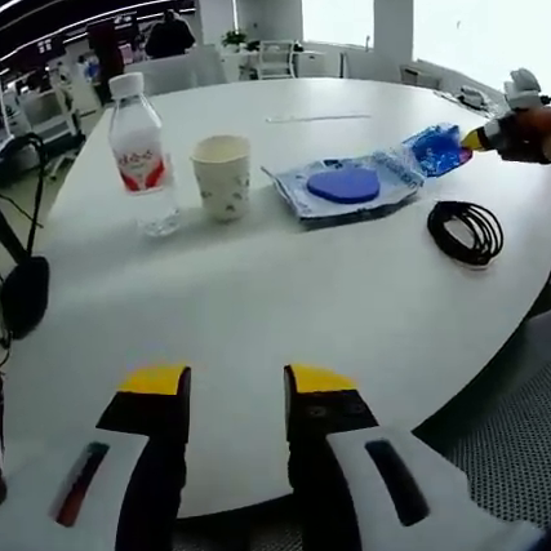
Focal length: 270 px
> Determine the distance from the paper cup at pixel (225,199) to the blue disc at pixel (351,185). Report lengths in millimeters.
170
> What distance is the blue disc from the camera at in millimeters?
327
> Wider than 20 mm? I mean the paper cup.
Yes.
